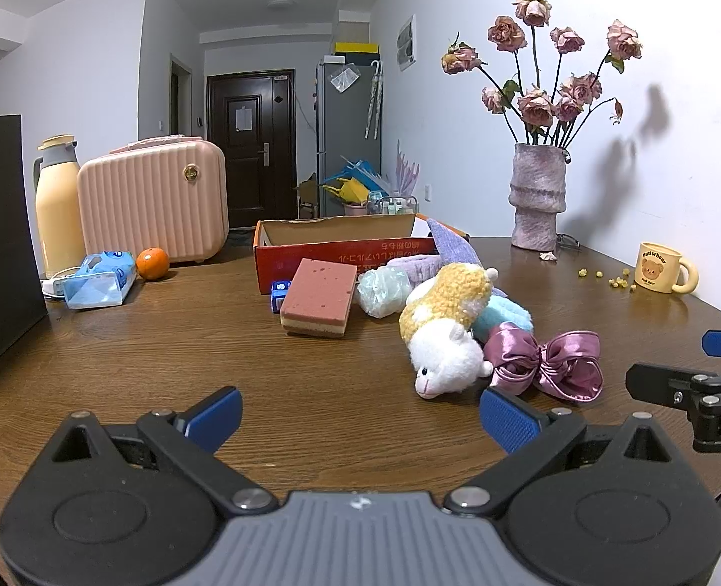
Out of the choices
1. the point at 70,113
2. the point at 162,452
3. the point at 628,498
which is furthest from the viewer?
the point at 70,113

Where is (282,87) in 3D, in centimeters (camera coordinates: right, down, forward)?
(-102.5, -267.9, 428.9)

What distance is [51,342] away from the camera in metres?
0.368

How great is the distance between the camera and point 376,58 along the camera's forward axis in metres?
2.866

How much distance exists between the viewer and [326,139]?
301.7 cm

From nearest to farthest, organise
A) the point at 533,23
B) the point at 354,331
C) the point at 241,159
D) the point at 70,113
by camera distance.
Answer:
1. the point at 354,331
2. the point at 533,23
3. the point at 70,113
4. the point at 241,159

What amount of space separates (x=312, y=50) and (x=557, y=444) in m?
5.189

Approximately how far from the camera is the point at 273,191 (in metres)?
4.782

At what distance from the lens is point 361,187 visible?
2.784 metres

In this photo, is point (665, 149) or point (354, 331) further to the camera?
point (665, 149)

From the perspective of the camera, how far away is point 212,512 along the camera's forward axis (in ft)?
0.172

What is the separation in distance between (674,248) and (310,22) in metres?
4.690

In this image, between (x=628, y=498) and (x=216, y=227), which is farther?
(x=216, y=227)

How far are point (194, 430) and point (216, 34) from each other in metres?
5.122

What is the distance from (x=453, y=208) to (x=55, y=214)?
1.639 m

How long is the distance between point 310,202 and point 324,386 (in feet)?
14.601

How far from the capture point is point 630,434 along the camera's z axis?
0.070 m

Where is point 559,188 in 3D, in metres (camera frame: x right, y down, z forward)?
(0.435, -0.231, 0.714)

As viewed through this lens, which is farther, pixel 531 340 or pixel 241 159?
pixel 241 159

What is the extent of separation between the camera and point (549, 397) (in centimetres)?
29.0

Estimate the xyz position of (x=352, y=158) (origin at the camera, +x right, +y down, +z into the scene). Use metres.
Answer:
(-0.071, -1.175, 3.121)

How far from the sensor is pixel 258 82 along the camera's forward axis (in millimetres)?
4201

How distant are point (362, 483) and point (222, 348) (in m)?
0.230
